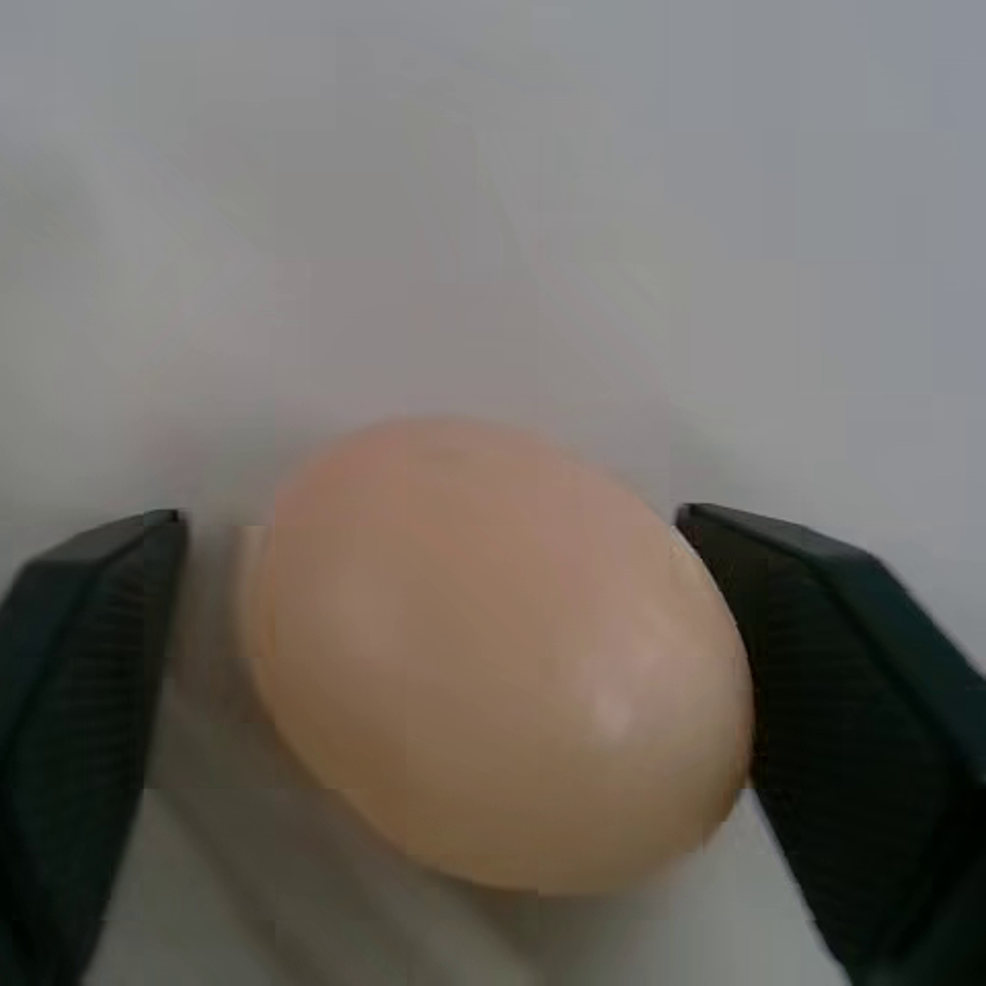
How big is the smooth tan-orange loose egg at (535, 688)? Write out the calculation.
True size: about 5.0 cm
Edges: (291, 482), (710, 835)
Apparent size = sqrt((710 - 291)^2 + (835 - 482)^2) = 548 px
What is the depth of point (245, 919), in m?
0.08
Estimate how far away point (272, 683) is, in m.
0.07
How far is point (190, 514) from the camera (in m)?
0.10
